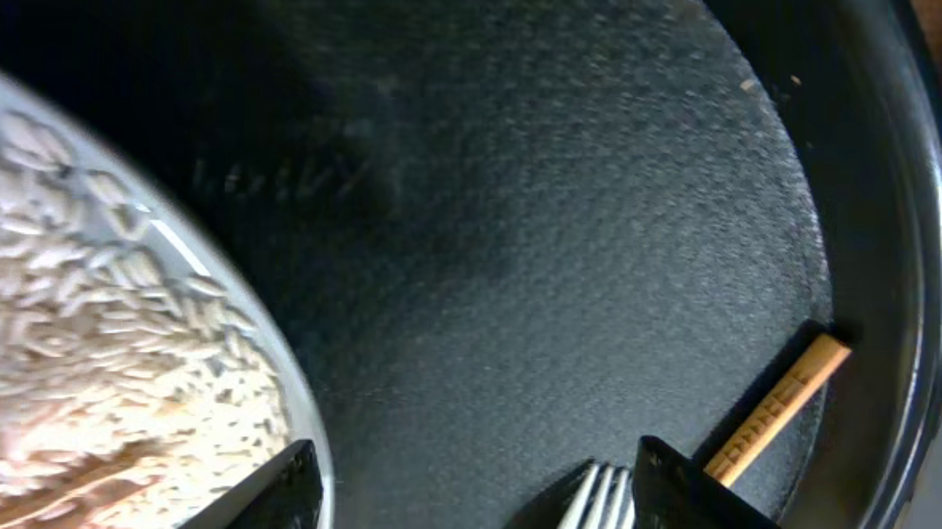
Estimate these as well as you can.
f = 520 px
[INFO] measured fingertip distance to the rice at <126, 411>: 7 centimetres.
